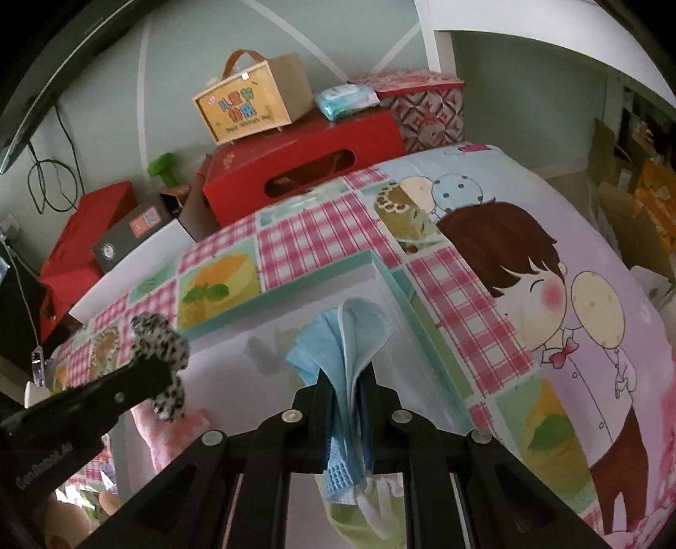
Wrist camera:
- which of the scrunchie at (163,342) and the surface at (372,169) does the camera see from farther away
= surface at (372,169)
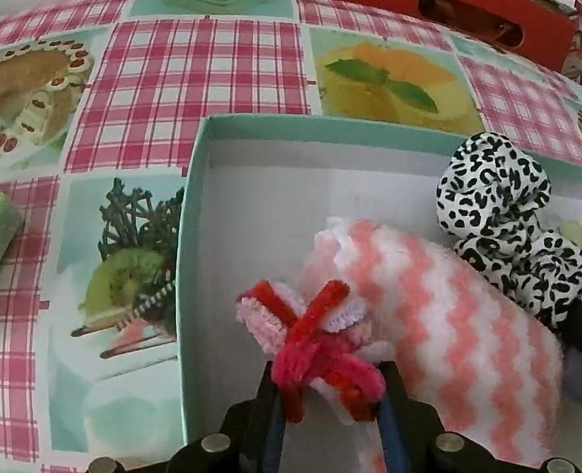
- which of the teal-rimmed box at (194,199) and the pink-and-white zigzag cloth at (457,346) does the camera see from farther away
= teal-rimmed box
